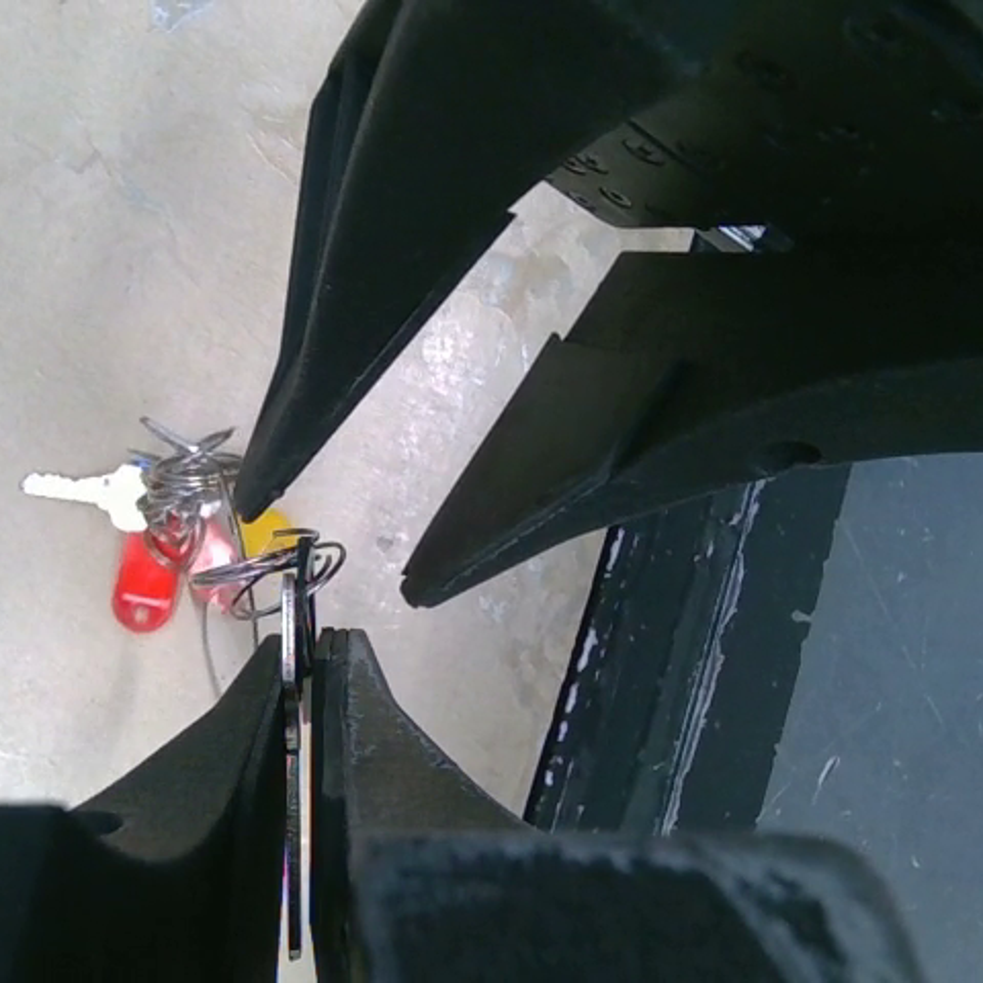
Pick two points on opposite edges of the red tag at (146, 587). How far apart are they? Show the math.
Physical size ≈ 2.8 cm
Edges: (137, 632), (153, 557)
Apparent size = √((153 - 137)² + (632 - 557)²) = 77 px
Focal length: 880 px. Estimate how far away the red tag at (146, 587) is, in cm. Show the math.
Distance = focal length · physical size / apparent size = 880 · 2.8 / 77 = 32.0 cm
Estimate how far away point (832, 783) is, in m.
0.41
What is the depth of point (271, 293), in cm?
34.5
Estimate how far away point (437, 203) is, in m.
0.10
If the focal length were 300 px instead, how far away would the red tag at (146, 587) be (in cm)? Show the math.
Distance = focal length · physical size / apparent size = 300 · 2.8 / 77 = 10.9 cm
